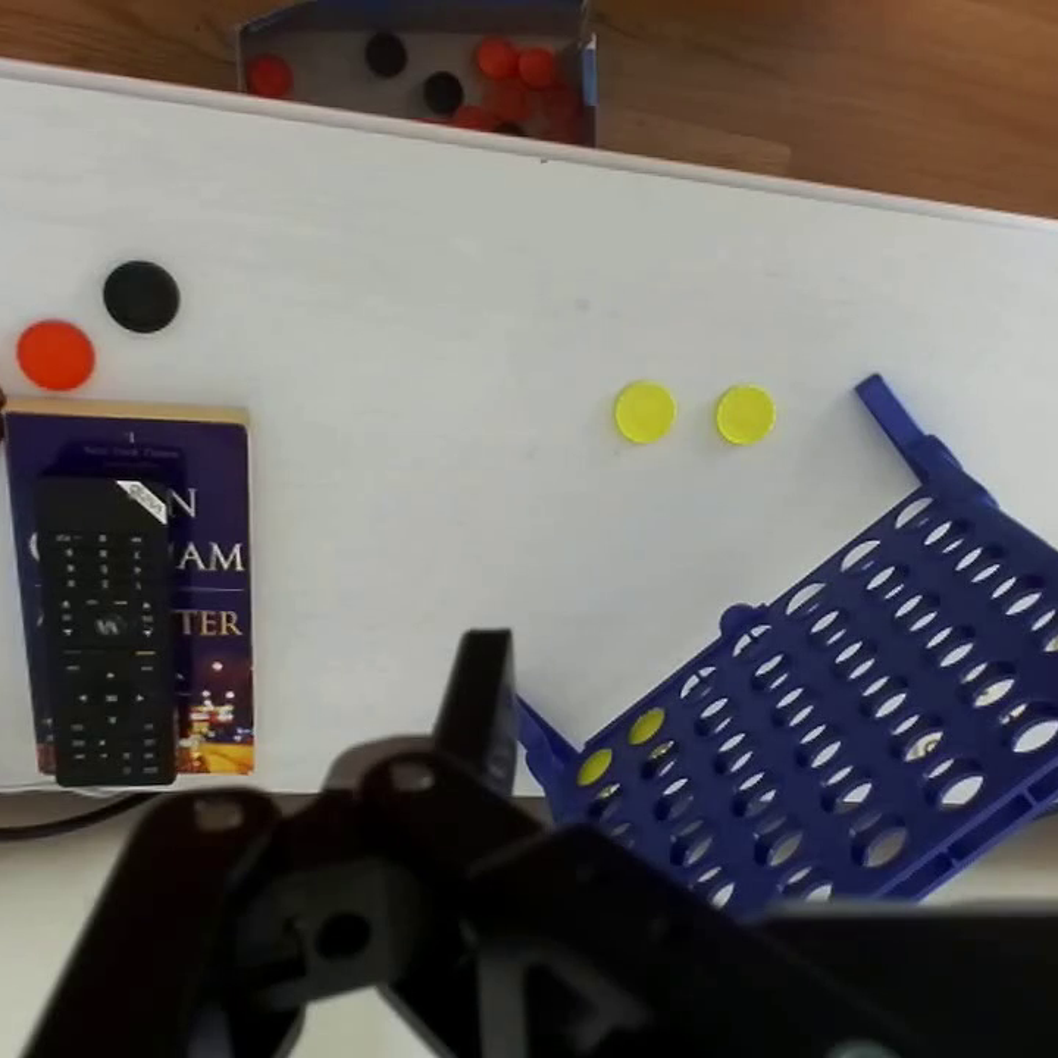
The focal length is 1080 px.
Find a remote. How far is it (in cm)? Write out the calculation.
Location: (106, 629)
Opposite edges: (42, 633), (172, 628)
Size in pixels = sqrt((172 - 42)^2 + (633 - 628)^2) = 130 px
Real size: about 6.2 cm
Distance from the camera = focal length * real size / size in pixels = 1080 * 6.2 / 130 = 51.5 cm
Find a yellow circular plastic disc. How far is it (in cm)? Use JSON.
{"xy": [648, 722], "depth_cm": 54.0}
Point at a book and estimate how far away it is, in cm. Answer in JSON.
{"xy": [87, 438], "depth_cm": 51.7}
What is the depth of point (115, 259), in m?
0.495
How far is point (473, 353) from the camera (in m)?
0.537
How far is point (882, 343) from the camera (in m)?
0.567
